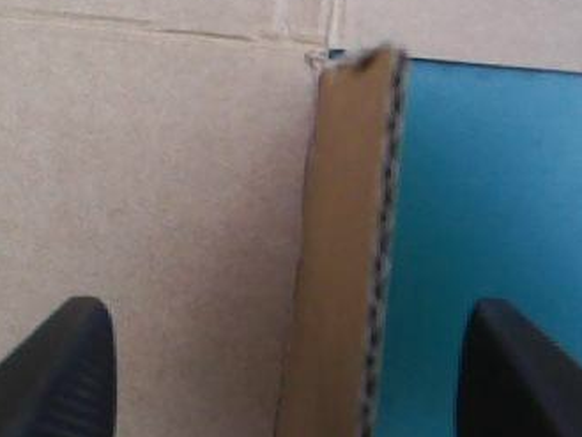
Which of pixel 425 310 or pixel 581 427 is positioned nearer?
pixel 581 427

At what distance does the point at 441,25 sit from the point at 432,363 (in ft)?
0.209

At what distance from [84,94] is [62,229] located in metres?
0.028

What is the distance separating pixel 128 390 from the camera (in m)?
0.178

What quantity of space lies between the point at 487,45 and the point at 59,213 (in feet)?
0.297

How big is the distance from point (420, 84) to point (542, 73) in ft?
0.073

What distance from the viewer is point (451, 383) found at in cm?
16.9

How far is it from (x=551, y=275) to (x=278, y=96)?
0.061 metres

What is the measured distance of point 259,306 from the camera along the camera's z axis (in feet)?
0.567

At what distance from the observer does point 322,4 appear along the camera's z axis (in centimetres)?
16.6

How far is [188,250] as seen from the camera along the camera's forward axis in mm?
174

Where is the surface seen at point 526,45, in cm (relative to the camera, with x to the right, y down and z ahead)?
(4.3, -3.2, 16.0)

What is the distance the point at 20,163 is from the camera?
0.177 m

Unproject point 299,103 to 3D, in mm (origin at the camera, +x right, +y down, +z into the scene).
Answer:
(2, -22, 168)

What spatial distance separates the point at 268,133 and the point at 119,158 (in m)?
0.031

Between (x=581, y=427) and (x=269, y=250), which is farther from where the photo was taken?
(x=269, y=250)

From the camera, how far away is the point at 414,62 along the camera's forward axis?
0.539 ft

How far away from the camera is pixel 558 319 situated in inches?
6.47

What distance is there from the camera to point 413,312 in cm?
16.9

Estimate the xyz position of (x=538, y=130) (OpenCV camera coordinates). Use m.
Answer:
(0.046, -0.016, 0.162)
